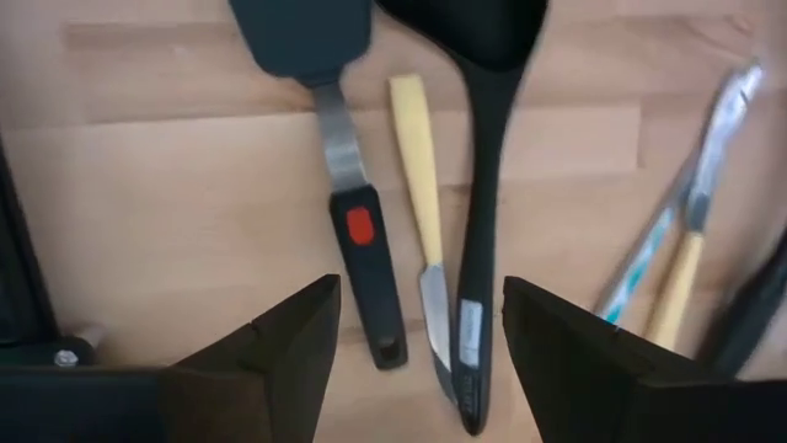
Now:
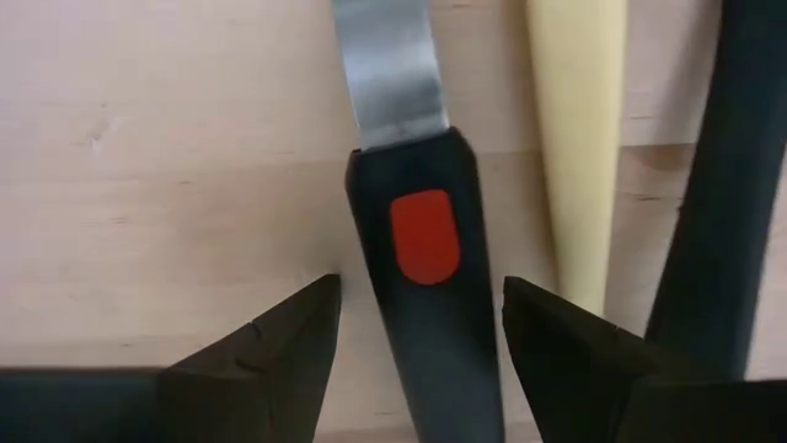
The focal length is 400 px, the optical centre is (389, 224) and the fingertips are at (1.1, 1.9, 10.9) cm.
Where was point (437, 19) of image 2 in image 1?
[359, 135]
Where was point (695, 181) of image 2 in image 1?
[473, 198]
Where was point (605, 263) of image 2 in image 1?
[440, 237]
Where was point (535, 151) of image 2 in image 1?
[405, 190]
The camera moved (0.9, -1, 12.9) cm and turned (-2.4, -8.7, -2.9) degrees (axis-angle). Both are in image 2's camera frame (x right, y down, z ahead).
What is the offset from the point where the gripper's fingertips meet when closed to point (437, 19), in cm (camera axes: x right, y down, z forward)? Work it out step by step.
Same point in image 1: (359, 135)
Lens distortion: small
Corrected for the turn = (359, 135) rotated by (2.4, 8.7, 2.9) degrees = (425, 117)
Disparity in y = 117 − 19 = 98 px
Pixels from centre = 117 − 224 = -107 px
Depth = (focal length × move down − pixels from centre × move ahead) ÷ disparity = (400 × (-1) − (-107) × 12.9) ÷ 98 = (-400 − (-1380.3)) ÷ 98 = 980.3 ÷ 98 = 10.0 cm
Right of the camera = (x − centre x) × depth ÷ focal length = (437 − 389) × 10.0 ÷ 400 = 1.2 cm
Down from the camera = (y − centre y) × depth ÷ focal length = (19 − 224) × 10.0 ÷ 400 = -5.1 cm
From the fingertips = (right, down, depth) − fingertips = (1.2, -5.1, 10.0) − (1.1, 1.9, 10.9) = (0.1, -7.0, -0.9) cm
Between the fingers? no
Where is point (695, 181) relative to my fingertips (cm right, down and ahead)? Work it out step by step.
Same point in image 1: (473, 198)
Lens distortion: small
Corrected for the turn = (473, 198) rotated by (2.4, 8.7, 2.9) degrees = (541, 186)
Disparity in x = 541 − 695 = -154 px
Pixels from centre = 541 − 389 = 152 px
Depth = (focal length × move right − pixels from centre × move ahead) ÷ disparity = (400 × 0.9 − 152 × 12.9) ÷ (-154) = (360 − 1960.8) ÷ (-154) = -1600.8 ÷ (-154) = 10.4 cm
Right of the camera = (x − centre x) × depth ÷ focal length = (695 − 389) × 10.4 ÷ 400 = 8.0 cm
Down from the camera = (y − centre y) × depth ÷ focal length = (181 − 224) × 10.4 ÷ 400 = -1.1 cm
From the fingertips = (right, down, depth) − fingertips = (8.0, -1.1, 10.4) − (1.1, 1.9, 10.9) = (6.9, -3.0, -0.5) cm
Between the fingers? no
